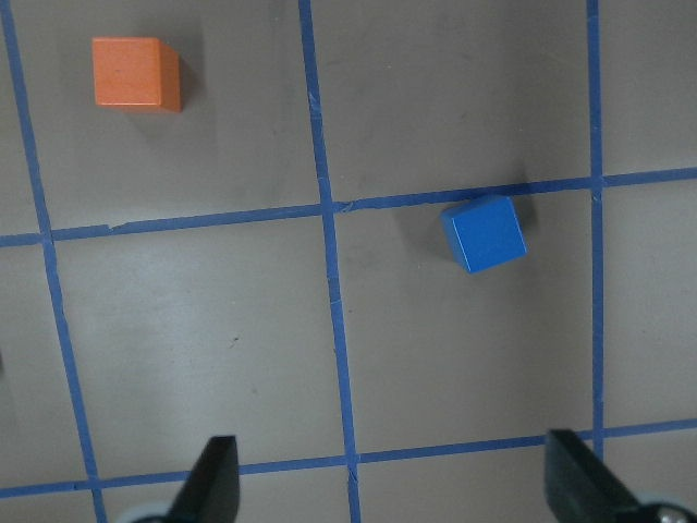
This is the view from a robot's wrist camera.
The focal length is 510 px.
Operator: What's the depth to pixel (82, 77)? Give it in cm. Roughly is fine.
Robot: 42 cm
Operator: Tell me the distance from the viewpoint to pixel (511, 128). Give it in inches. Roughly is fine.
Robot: 17 in
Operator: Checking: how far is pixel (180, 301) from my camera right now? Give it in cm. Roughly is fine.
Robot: 45 cm
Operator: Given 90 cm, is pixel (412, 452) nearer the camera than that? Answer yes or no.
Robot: yes
